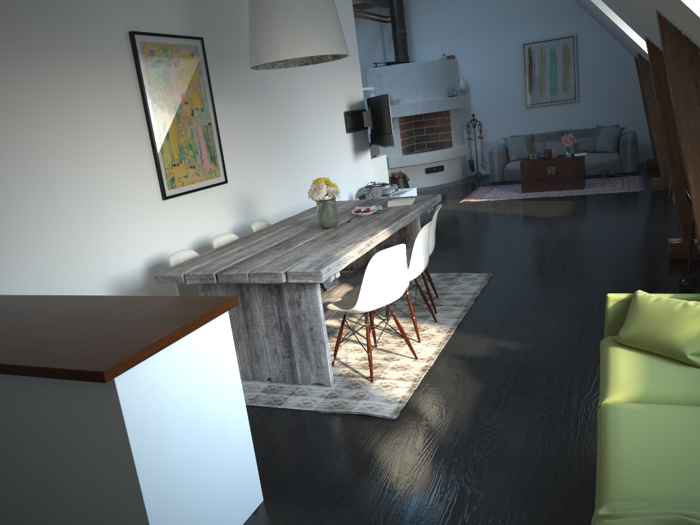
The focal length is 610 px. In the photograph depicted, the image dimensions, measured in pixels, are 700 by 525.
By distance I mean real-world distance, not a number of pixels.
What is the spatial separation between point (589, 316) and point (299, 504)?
256 centimetres

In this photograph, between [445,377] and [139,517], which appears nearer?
[139,517]

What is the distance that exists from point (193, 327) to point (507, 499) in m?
1.41

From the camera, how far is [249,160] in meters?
5.52

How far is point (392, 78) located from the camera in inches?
442

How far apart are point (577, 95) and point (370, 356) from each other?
30.7 ft

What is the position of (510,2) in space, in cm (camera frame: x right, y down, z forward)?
(299, -483, 1126)

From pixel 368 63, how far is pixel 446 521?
11331 millimetres

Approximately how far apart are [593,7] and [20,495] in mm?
7780

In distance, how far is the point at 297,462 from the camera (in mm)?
2886

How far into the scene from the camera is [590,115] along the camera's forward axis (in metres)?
11.3

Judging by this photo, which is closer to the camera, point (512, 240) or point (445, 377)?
point (445, 377)

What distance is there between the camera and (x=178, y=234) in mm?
4625

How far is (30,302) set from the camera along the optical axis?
280 centimetres

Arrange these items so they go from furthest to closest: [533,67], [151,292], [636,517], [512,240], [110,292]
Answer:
[533,67] > [512,240] > [151,292] > [110,292] > [636,517]

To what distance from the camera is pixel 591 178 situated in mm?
10020

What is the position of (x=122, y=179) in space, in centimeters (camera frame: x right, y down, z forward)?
(-155, -57, 413)

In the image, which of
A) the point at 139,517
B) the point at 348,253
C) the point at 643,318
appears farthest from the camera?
the point at 348,253

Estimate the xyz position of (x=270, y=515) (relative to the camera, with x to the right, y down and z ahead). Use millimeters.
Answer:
(-331, 1053, 2521)

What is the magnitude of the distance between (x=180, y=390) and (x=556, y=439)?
5.62ft

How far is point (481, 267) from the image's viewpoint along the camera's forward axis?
573cm

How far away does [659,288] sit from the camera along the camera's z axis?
14.9 feet

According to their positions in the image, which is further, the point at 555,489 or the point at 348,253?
the point at 348,253
